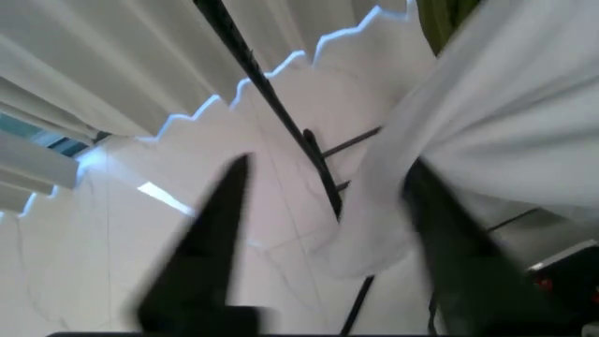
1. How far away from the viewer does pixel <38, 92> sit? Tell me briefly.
Measured from the camera, pixel <38, 92> is 116.6 centimeters away.
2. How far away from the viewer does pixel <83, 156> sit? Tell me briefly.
Measured from the camera, pixel <83, 156> is 155.8 centimeters away.
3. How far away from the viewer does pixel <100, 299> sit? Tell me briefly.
Measured from the camera, pixel <100, 299> is 119.7 centimeters away.
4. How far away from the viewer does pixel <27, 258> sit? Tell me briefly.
Measured from the camera, pixel <27, 258> is 141.2 centimeters away.
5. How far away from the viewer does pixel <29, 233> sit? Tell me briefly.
Measured from the camera, pixel <29, 233> is 147.4 centimeters away.
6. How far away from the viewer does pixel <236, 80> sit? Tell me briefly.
Measured from the camera, pixel <236, 80> is 138.4 centimeters away.
